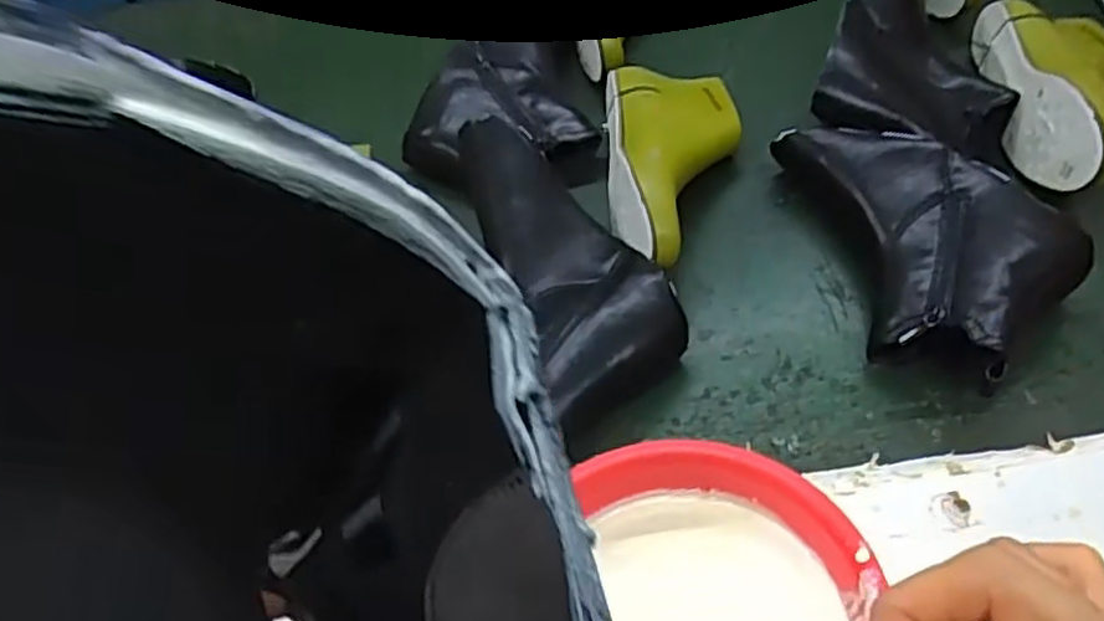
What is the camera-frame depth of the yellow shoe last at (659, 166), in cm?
65.1
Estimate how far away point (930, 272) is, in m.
0.554
